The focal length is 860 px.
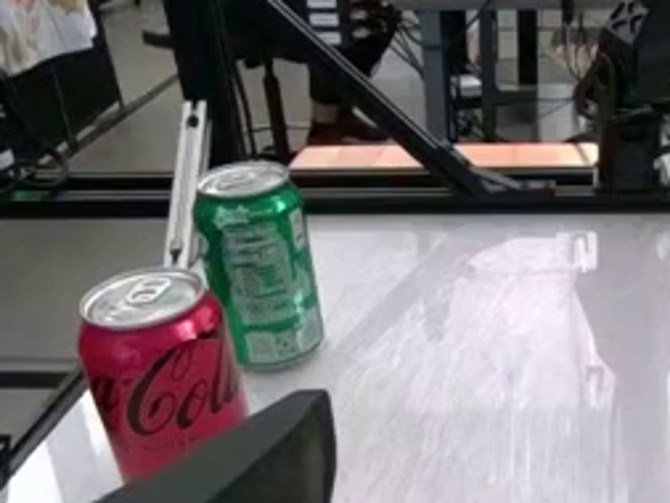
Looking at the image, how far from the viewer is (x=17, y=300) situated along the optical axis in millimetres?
3210

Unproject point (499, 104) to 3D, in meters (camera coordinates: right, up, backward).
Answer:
(0.663, 0.591, -3.422)

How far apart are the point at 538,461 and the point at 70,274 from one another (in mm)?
3036

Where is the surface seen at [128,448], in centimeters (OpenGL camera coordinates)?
(-9.3, -9.3, -43.0)

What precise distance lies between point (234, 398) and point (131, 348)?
0.060 meters

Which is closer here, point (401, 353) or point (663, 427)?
point (663, 427)

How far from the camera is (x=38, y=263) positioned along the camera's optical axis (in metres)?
3.476

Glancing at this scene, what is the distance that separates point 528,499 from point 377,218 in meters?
0.420

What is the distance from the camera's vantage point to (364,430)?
53.0 centimetres

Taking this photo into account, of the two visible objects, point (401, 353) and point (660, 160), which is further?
point (660, 160)

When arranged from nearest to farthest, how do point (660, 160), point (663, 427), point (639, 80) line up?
point (663, 427)
point (639, 80)
point (660, 160)

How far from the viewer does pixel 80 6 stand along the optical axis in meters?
4.125

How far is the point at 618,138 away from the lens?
0.739 meters

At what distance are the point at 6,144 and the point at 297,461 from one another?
91.5 cm

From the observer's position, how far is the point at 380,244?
77.2cm

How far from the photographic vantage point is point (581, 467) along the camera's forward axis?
0.463m

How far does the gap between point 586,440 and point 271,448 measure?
43.0 centimetres

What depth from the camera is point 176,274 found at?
0.447m

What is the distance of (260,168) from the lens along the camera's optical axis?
577mm

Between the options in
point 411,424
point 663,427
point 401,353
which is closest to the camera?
point 663,427

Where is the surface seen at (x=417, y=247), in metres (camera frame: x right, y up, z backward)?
(0.074, 0.003, -0.757)
